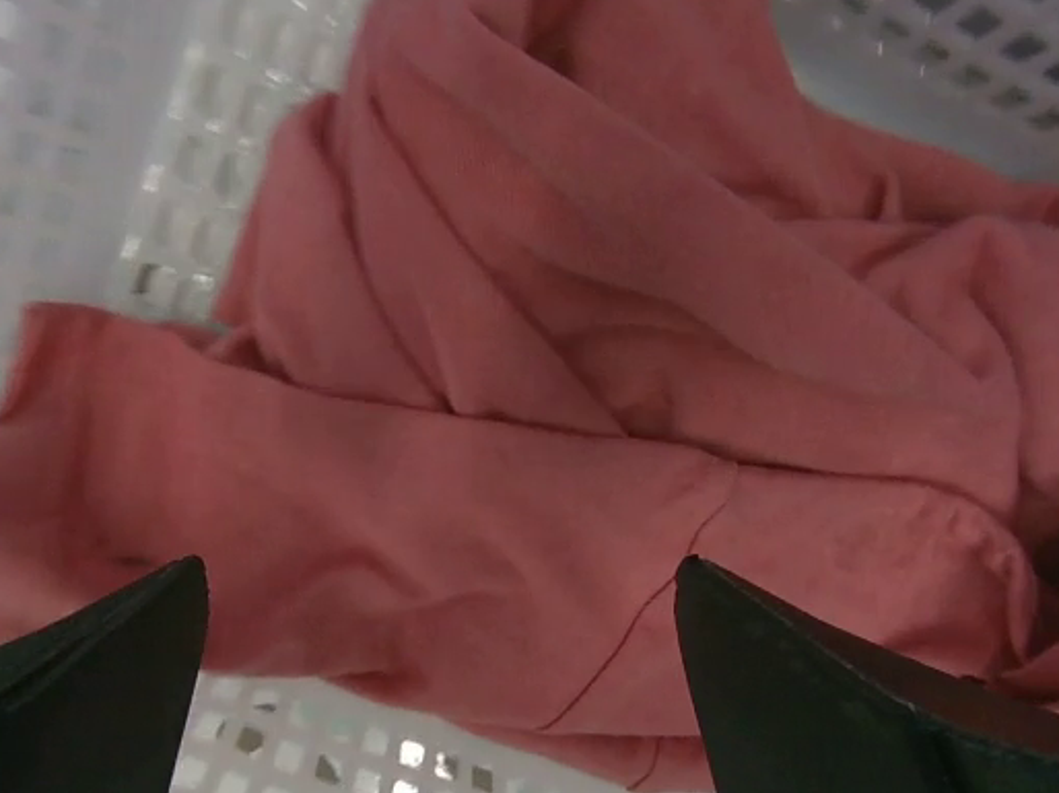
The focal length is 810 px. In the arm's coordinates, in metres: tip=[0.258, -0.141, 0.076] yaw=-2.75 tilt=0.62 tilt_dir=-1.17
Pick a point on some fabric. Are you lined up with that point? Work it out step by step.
Fabric: at (588, 312)
Going straight down, the gripper lands at: (442, 508)
Offset right in the picture: about 0.034 m
Offset up in the picture: about 0.046 m
Picture right, in the arm's axes = (cos(yaw), sin(yaw)) = (cos(-2.75), sin(-2.75)) = (-0.924, -0.382)
Picture up, in the arm's axes = (-sin(yaw), cos(yaw)) = (0.382, -0.924)
Move = offset right * picture right + offset up * picture up = 0.034 * (-0.924, -0.382) + 0.046 * (0.382, -0.924) = (-0.014, -0.055) m
Target = tip + move = (0.258, -0.141) + (-0.014, -0.055) = (0.244, -0.196) m
Length of the move = sqrt((-0.014)^2 + (-0.055)^2) = 0.057 m
Lined up (within 0.02 m)? 0.057 >= 0.02, so no
